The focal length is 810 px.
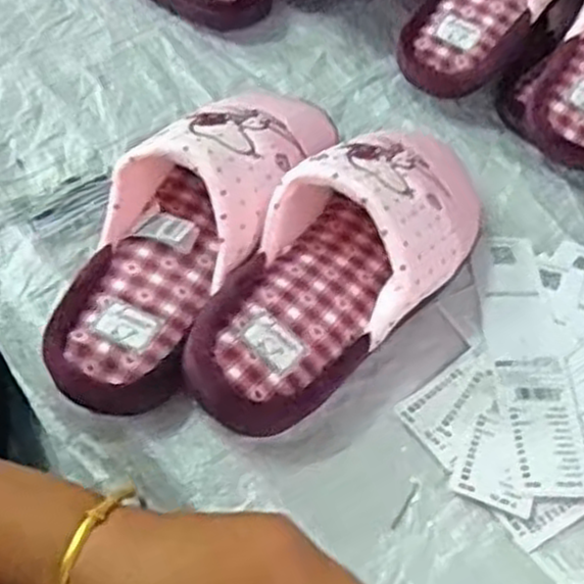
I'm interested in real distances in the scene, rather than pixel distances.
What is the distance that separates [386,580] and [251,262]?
0.612ft

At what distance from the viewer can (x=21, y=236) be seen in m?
0.51

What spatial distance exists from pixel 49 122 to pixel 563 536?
0.42m

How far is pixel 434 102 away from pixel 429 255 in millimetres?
212

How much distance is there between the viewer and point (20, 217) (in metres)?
0.52

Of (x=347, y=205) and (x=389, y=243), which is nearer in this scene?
(x=389, y=243)

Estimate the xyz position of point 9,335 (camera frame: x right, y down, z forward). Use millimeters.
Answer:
(-175, 27, 499)

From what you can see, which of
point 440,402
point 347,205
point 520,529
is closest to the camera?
point 520,529

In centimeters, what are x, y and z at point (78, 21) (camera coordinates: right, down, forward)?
(-17.0, -21.5, 63.8)

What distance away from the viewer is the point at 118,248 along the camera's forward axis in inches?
18.95

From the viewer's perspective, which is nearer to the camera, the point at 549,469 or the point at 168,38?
the point at 549,469

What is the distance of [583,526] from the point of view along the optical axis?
1.414ft

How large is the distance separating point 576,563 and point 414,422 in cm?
11.1

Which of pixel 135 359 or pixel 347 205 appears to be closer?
pixel 135 359

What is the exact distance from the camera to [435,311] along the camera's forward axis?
1.675 ft

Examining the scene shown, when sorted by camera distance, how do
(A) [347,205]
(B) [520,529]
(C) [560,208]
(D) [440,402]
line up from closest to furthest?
(B) [520,529] < (D) [440,402] < (A) [347,205] < (C) [560,208]

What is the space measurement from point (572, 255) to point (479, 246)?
6.3cm

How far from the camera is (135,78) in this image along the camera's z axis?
2.017ft

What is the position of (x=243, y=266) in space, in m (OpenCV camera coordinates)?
(-0.028, -0.014, 0.462)

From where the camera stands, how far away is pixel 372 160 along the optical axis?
491 millimetres

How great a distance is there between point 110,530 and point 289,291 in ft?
0.61

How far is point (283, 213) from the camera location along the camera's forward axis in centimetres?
46.6

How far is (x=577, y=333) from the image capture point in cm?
50.1
